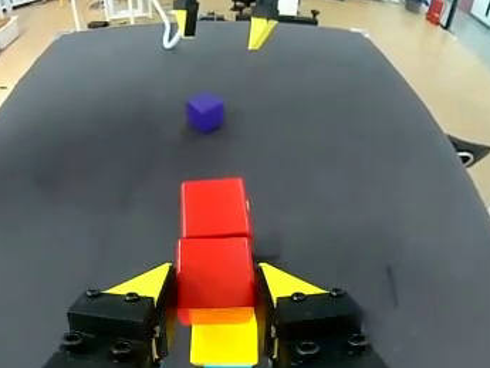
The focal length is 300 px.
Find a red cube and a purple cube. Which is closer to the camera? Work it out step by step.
Red cube: at (212, 205), depth ≈ 13.0 cm
Purple cube: at (203, 108), depth ≈ 32.2 cm
Compare the depths: 13.0 < 32.2
Closer: red cube
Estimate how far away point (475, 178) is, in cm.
128.3
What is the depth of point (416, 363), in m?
0.162
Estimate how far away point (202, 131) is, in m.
0.338
